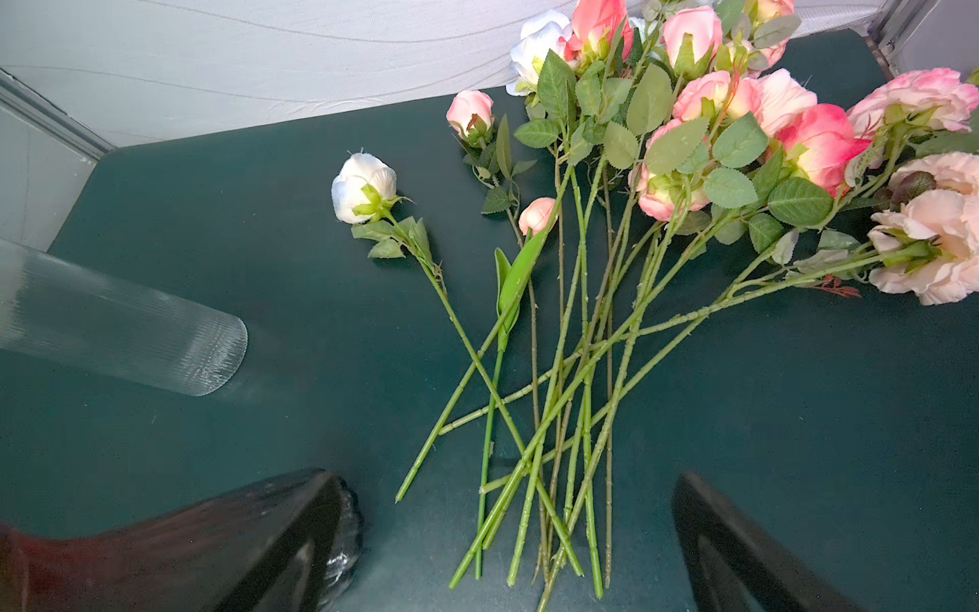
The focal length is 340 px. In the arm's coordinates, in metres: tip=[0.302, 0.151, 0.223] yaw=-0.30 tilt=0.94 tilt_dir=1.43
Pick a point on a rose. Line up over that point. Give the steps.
Rose: pixel (365, 171)
Spot straight below the gripper: (554, 480)
Error right in the image ≈ -0.184 m
Error up in the image ≈ 0.286 m
Image right, in the arm's axes = (cos(yaw), sin(yaw)) = (cos(-0.30), sin(-0.30)) = (0.955, -0.296)
Image up, in the arm's axes = (-sin(yaw), cos(yaw)) = (0.296, 0.955)
Move = error right * image right + error up * image up = -0.184 * (0.955, -0.296) + 0.286 * (0.296, 0.955) = (-0.091, 0.328) m
Target = tip + move = (0.302, 0.151) + (-0.091, 0.328) = (0.211, 0.479) m
Distance to move = sqrt((-0.091)^2 + 0.328^2) = 0.340 m
Lined up before moving (within 0.02 m)? 0.340 >= 0.02, so no
